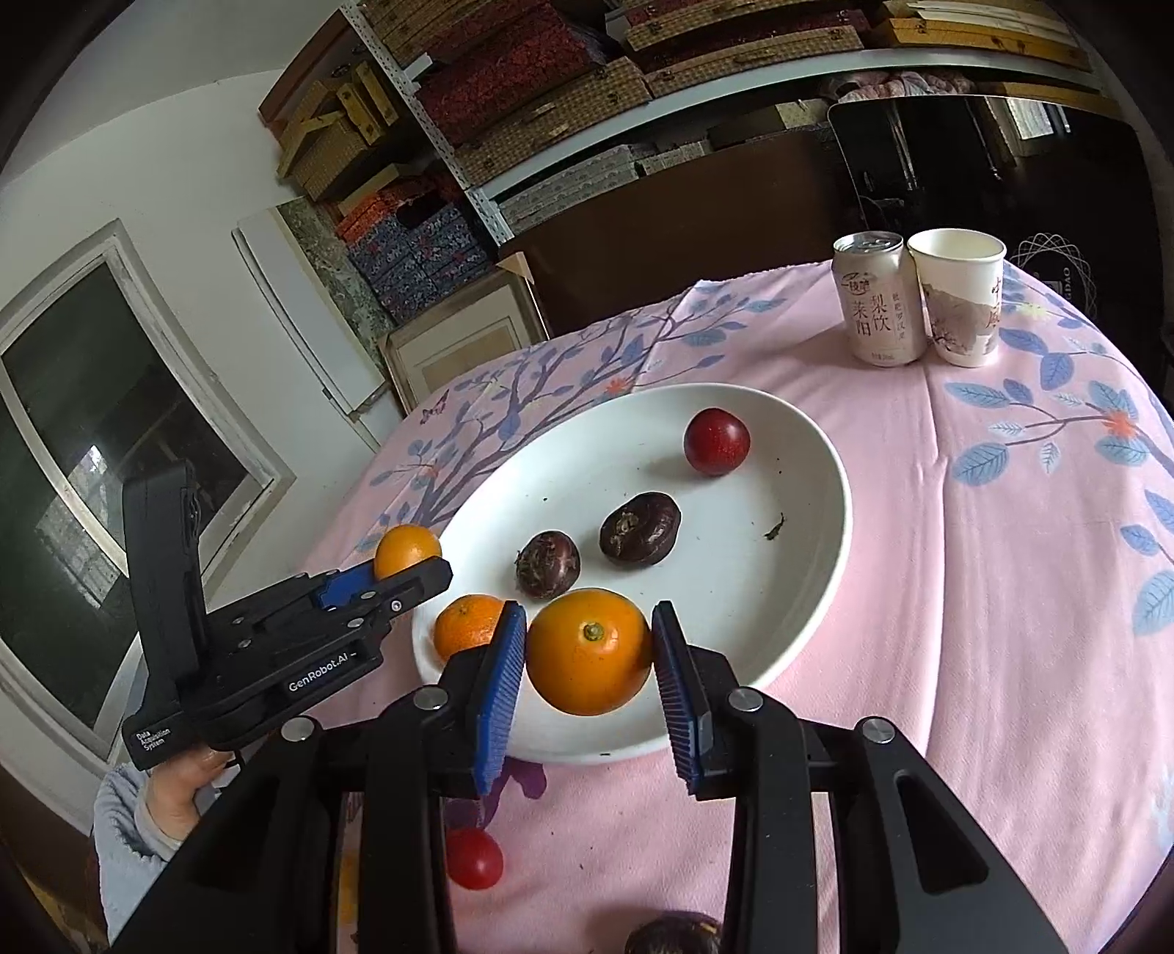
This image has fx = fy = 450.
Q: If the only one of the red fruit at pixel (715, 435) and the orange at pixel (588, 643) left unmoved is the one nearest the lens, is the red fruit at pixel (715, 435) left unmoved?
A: No
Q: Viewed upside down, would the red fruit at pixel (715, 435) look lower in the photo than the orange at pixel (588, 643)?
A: Yes
